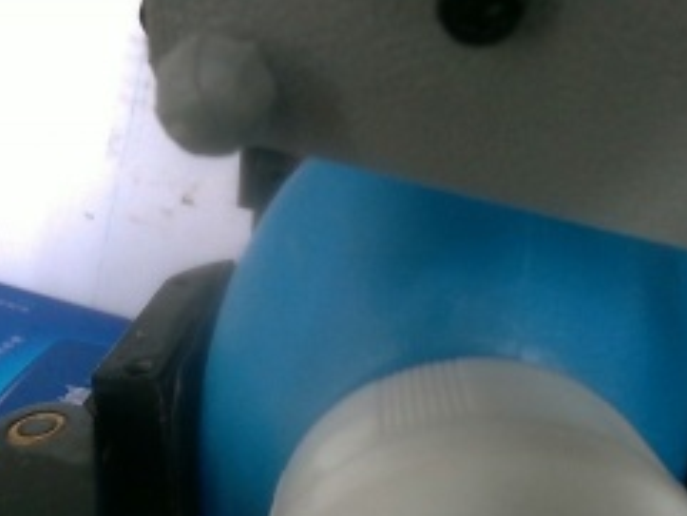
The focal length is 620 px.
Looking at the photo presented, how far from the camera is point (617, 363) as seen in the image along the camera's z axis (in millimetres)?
68

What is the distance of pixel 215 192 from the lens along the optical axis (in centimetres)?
34.5

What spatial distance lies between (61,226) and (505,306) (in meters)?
0.341

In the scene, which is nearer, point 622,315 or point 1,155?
point 622,315

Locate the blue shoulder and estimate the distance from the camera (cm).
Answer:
(451, 277), 6.7 cm

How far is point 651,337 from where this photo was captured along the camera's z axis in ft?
0.232

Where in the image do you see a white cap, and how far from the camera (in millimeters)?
[480,508], 46 millimeters

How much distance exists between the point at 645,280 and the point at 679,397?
14mm

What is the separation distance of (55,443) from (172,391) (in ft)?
0.048

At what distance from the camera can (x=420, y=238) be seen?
2.72 inches

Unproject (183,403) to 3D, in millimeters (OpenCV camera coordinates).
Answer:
(-20, 19, 79)

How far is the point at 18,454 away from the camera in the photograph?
0.211 feet

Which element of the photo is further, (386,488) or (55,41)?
(55,41)

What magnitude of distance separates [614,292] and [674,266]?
11mm

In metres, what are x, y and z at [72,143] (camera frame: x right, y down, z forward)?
(-0.151, -0.063, 0.342)

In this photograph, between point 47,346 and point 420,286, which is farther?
point 47,346

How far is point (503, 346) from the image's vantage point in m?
0.065

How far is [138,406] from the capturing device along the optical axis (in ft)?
0.241

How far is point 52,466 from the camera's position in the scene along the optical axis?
63 mm
